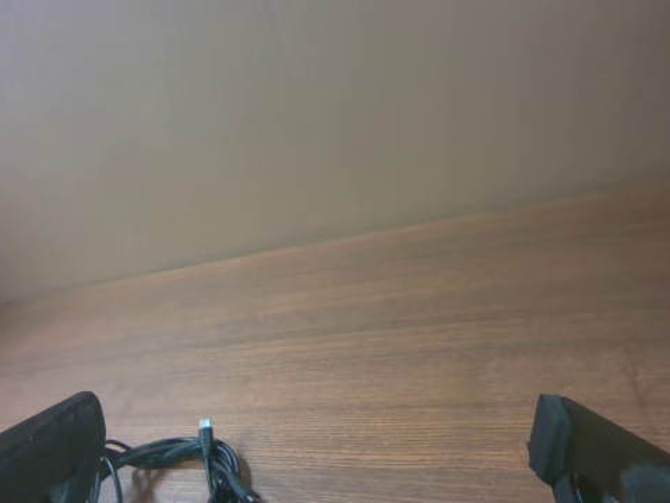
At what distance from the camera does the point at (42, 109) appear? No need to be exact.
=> About 68 centimeters from the camera.
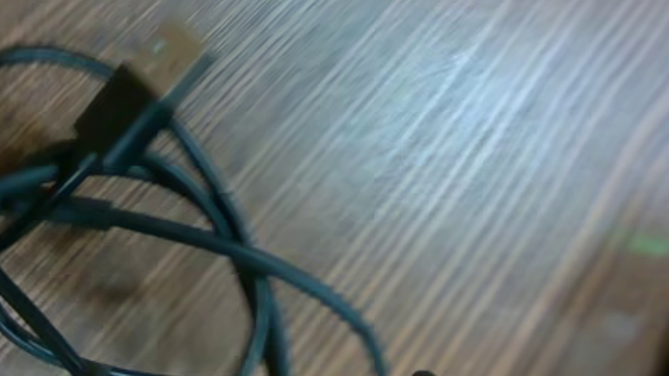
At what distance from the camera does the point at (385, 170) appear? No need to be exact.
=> About 19 centimeters from the camera.
